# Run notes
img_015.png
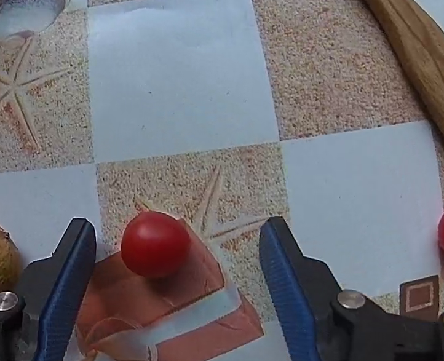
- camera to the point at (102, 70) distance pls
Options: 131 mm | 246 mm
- 131 mm
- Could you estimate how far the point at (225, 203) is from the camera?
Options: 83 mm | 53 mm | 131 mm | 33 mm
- 131 mm
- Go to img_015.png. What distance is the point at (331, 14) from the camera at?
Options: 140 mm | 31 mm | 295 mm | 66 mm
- 140 mm
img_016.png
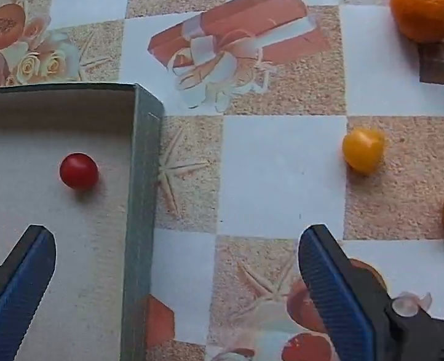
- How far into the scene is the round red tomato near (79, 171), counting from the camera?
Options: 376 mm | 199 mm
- 199 mm
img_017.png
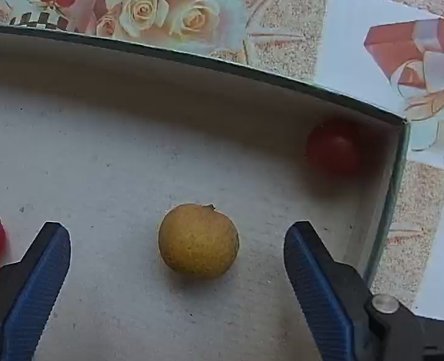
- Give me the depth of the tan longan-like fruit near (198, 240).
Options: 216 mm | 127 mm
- 127 mm
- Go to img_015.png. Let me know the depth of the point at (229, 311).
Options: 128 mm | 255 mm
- 128 mm
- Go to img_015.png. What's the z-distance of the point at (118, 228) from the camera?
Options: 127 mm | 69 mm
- 127 mm
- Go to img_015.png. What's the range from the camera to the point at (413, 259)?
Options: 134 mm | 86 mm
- 134 mm
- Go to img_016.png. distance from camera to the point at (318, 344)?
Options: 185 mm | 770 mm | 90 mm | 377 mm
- 185 mm
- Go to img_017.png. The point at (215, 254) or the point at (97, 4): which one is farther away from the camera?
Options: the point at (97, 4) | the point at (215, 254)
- the point at (97, 4)
